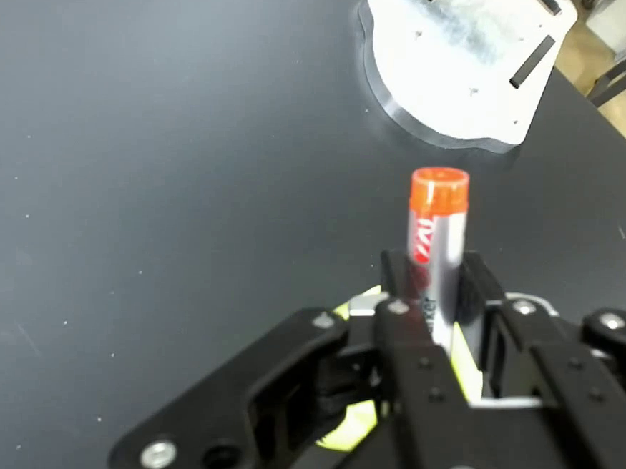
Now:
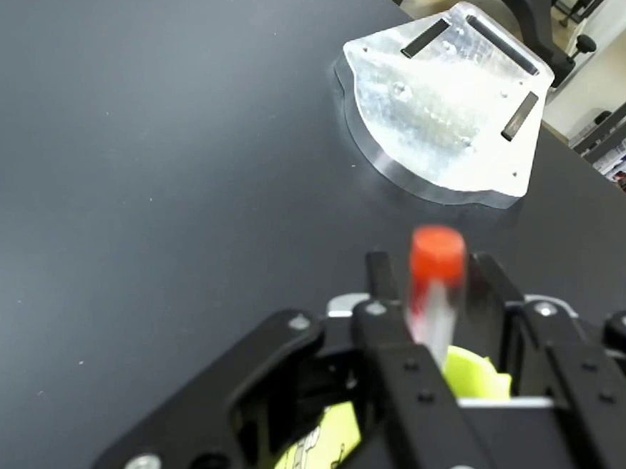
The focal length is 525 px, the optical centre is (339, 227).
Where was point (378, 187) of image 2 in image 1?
[387, 130]
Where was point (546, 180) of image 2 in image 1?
[549, 126]
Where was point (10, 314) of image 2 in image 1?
[85, 232]
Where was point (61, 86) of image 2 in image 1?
[113, 34]
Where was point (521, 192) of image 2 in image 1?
[519, 140]
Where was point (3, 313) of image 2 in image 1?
[80, 231]
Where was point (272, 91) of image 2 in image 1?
[297, 35]
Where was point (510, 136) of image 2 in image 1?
[517, 83]
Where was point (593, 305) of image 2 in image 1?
[569, 245]
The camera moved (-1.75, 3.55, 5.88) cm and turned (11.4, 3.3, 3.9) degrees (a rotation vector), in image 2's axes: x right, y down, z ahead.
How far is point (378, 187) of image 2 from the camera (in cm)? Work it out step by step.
Match in image 1: (387, 130)
Lens distortion: small
With the camera's turn undone = (387, 130) rotated by (-11.4, -3.3, -3.9) degrees = (353, 234)
Parallax in y = 234 - 187 = 47 px
Pixels from centre = 234 - 227 = 7 px
Depth = (focal length × move down - pixels from centre × move ahead) / parallax = (525 × 3.55 - 7 × 5.88) / 47 = (1863.75 - 41.16) / 47 = 1822.59 / 47 = 38.8 cm
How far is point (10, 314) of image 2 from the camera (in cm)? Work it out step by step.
Match in image 1: (85, 232)
Lens distortion: small
With the camera's turn undone = (85, 232) rotated by (-11.4, -3.3, -3.9) degrees = (44, 359)
Parallax in y = 359 - 314 = 45 px
Pixels from centre = 359 - 227 = 132 px
Depth = (focal length × move down - pixels from centre × move ahead) / parallax = (525 × 3.55 - 132 × 5.88) / 45 = (1863.75 - 776.16) / 45 = 1087.59 / 45 = 24.2 cm
